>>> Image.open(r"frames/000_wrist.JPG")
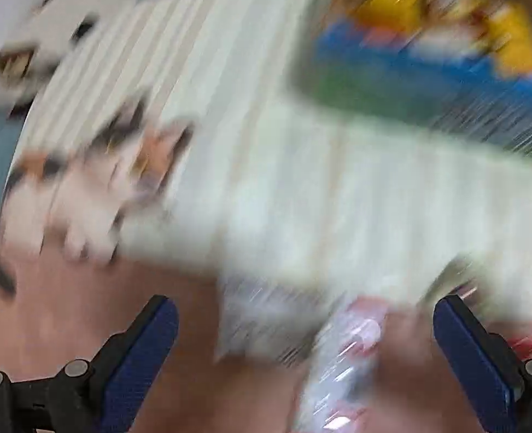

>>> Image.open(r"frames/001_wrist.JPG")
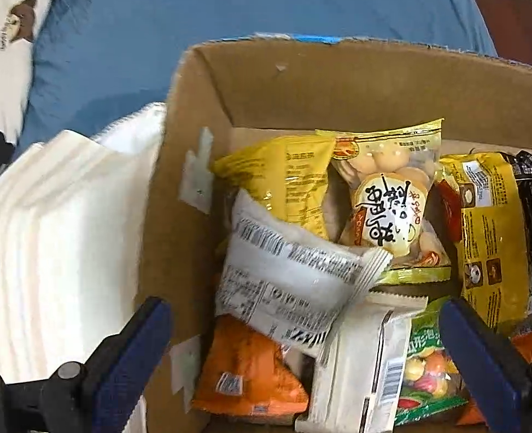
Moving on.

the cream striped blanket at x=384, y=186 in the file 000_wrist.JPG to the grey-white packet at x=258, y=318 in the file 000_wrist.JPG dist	0.148 m
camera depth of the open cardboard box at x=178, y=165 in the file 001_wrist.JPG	0.193 m
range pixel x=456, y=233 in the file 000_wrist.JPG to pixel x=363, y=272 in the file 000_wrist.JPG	0.087 m
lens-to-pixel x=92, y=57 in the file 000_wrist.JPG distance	0.338 m
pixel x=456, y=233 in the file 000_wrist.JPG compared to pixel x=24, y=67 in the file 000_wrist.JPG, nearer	Pixel x=456, y=233 in the file 000_wrist.JPG
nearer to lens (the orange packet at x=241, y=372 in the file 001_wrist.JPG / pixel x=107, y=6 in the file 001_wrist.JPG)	The orange packet at x=241, y=372 in the file 001_wrist.JPG
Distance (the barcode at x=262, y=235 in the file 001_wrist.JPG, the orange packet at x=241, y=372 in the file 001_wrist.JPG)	0.093 m
